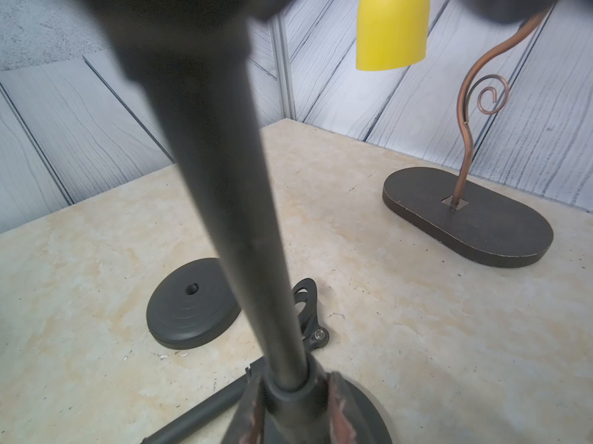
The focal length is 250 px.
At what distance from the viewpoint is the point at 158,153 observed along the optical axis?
23.70 inches

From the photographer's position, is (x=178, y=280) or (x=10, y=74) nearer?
(x=178, y=280)

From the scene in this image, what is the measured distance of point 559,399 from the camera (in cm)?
18.4

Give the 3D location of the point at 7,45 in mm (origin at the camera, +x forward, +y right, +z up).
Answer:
(415, -459, 262)

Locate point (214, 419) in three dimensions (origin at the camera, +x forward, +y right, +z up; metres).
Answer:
(0.196, -0.068, -0.151)

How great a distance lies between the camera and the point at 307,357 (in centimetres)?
7.8

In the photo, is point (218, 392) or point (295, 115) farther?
point (295, 115)

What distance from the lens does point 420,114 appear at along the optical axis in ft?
1.608

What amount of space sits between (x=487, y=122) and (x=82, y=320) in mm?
639

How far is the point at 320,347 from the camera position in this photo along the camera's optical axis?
0.236 m

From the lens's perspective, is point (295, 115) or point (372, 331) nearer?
point (372, 331)

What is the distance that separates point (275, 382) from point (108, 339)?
29.2cm

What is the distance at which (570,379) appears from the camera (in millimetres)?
193

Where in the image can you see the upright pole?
[239,230]

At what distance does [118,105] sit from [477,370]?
70.1cm

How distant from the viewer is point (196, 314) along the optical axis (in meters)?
0.260

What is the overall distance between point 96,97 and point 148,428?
0.557 meters

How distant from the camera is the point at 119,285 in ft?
1.088
